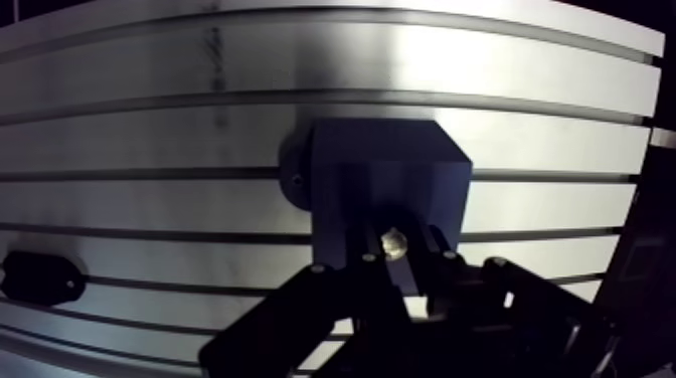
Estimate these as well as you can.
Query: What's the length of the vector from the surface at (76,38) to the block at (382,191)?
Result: 22.6 centimeters
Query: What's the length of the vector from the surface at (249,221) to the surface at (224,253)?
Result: 3.6 centimeters
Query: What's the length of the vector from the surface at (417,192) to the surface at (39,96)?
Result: 26.6 centimeters
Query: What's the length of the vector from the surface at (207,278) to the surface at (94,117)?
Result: 14.9 centimeters
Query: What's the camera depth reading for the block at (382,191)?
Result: 17.6 centimeters
